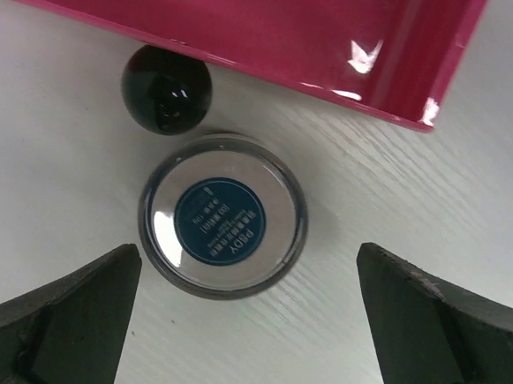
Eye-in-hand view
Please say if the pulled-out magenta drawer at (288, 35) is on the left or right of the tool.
Easy: right.
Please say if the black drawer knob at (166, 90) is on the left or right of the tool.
Easy: left.
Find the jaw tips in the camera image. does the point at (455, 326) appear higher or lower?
The point at (455, 326) is lower in the camera image.
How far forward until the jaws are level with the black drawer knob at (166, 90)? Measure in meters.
It's 0.022 meters.
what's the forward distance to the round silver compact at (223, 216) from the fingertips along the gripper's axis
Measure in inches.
Roughly 0.2 inches.
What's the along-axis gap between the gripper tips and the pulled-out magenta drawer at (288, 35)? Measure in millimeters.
I'd say 59 millimeters.
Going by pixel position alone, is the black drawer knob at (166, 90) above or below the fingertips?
The black drawer knob at (166, 90) appears above the fingertips in the picture.
